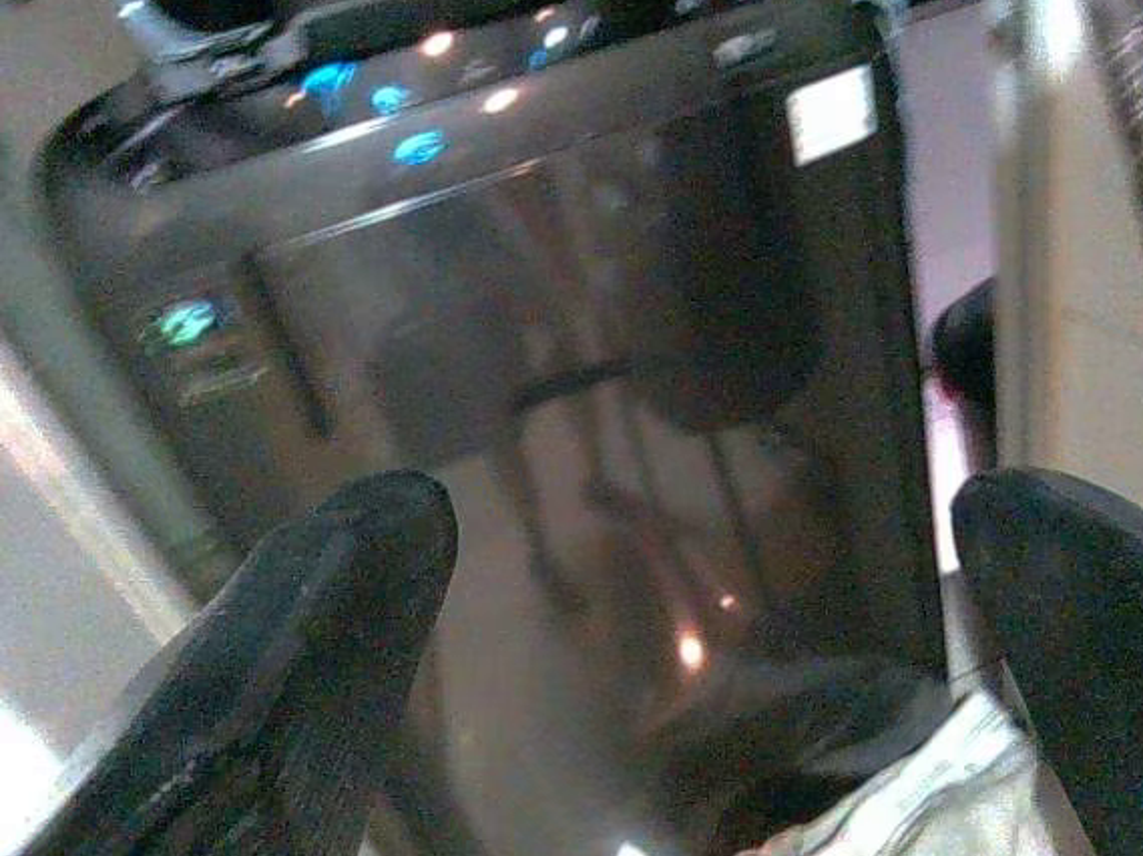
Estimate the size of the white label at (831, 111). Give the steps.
True size ≈ 5.0 cm
Edges: (819, 80), (845, 148)
Size in pixels = √((845 − 819)² + (148 − 80)²) = 73 px
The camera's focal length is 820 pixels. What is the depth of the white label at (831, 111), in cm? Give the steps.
Depth = focal length × true size / size in pixels = 820 × 5.0 / 73 = 56.2 cm
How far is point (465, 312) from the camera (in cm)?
52.7
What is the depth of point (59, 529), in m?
0.46
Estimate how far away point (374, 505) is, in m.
0.09
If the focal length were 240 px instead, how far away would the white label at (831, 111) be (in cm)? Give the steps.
Depth = focal length × true size / size in pixels = 240 × 5.0 / 73 = 16.4 cm
